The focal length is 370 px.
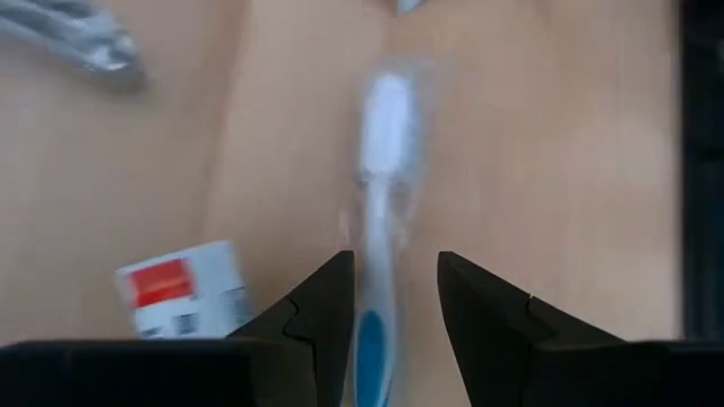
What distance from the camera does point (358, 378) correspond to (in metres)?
0.110

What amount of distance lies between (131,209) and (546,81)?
0.502 feet

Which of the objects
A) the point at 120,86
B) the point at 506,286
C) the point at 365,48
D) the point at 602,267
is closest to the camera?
the point at 506,286

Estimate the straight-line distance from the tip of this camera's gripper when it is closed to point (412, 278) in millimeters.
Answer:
12

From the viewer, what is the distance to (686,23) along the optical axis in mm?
175

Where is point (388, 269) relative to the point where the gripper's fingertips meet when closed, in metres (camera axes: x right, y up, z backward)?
(-0.003, -0.001, -0.007)

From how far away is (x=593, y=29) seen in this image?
15.7cm

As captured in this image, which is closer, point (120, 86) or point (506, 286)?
point (506, 286)

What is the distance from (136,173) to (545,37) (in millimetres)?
157

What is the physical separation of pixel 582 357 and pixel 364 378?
3.03 inches

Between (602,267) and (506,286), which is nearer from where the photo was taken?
(506,286)

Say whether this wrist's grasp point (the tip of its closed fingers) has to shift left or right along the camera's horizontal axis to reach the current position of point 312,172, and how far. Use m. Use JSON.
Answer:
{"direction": "left", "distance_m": 0.026}

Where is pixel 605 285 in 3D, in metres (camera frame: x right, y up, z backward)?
(0.096, -0.031, -0.145)

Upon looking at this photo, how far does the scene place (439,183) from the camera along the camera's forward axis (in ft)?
0.415

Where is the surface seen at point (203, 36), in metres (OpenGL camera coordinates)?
(-0.048, 0.051, -0.108)

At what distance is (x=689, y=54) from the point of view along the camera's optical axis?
173 millimetres

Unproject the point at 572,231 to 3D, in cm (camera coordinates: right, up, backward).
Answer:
(8.1, -0.9, -14.2)

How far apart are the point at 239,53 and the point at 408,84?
0.184ft

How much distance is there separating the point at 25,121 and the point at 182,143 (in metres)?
0.037

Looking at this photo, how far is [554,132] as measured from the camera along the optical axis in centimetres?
14.5

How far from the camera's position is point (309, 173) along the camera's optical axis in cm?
11.3

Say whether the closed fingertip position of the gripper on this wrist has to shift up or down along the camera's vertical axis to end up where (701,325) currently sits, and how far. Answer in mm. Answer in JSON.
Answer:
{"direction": "down", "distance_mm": 32}

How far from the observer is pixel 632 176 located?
0.155m

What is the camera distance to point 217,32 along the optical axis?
0.110 meters

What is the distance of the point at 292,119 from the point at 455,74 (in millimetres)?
63

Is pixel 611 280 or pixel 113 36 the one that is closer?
pixel 113 36

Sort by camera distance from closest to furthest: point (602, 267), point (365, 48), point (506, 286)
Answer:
1. point (506, 286)
2. point (365, 48)
3. point (602, 267)
